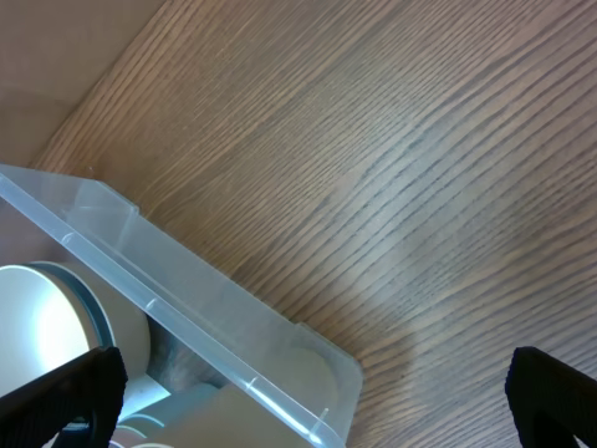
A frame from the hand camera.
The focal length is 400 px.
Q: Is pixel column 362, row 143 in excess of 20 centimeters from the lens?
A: Yes.
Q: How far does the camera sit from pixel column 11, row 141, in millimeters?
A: About 437 millimeters.
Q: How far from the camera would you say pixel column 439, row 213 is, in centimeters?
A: About 31.0 centimeters.
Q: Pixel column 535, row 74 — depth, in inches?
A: About 11.0 inches.
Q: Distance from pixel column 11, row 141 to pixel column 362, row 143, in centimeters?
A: About 37.6 centimeters.
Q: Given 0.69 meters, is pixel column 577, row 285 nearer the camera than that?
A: Yes.
